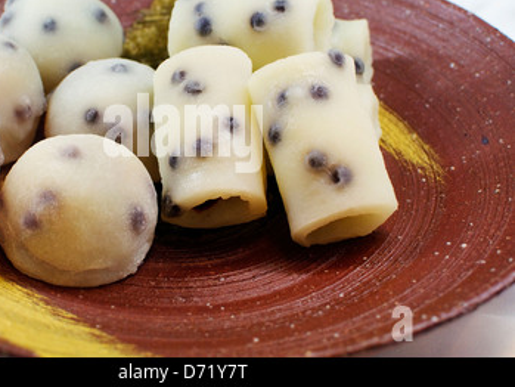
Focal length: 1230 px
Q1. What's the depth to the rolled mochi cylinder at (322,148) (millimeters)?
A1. 353mm

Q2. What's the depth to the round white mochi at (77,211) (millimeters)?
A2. 341mm

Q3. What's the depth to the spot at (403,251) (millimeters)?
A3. 357mm

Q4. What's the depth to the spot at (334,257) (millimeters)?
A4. 362mm

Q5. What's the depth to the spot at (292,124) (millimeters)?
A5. 358mm

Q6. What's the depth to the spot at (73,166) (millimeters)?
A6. 346mm

